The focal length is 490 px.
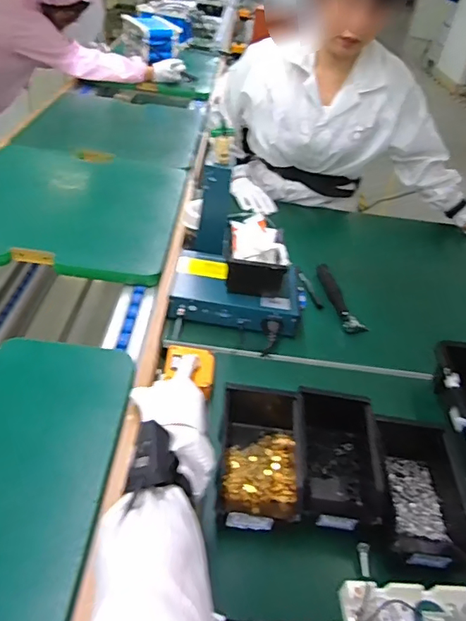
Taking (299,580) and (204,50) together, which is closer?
(299,580)

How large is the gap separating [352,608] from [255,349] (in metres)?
0.470

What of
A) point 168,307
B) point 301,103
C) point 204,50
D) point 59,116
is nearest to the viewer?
point 168,307

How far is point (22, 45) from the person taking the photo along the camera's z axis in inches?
64.40

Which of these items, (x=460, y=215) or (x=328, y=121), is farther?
(x=460, y=215)

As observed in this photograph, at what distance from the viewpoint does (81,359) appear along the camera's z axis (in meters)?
0.751

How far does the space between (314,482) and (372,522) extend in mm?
101

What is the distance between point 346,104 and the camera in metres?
1.092

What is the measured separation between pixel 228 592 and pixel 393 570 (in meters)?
0.197

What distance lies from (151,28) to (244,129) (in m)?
0.860

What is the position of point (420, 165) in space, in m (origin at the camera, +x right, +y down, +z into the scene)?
(0.465, -0.362, 1.224)

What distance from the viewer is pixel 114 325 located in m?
0.858

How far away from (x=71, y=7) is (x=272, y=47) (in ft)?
2.846

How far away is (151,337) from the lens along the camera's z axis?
0.778 metres

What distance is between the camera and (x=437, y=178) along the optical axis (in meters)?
1.251

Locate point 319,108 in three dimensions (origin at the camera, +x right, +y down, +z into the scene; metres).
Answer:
(0.195, -0.458, 1.106)

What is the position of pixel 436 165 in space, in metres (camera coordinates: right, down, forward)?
(0.513, -0.366, 1.245)

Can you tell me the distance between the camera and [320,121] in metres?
1.123

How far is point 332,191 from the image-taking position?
1.278 meters

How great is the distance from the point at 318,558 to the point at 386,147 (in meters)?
0.941

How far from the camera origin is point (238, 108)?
119.2 centimetres

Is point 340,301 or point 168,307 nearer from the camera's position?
point 168,307

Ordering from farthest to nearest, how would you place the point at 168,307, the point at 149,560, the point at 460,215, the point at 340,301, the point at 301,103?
1. the point at 460,215
2. the point at 301,103
3. the point at 340,301
4. the point at 168,307
5. the point at 149,560
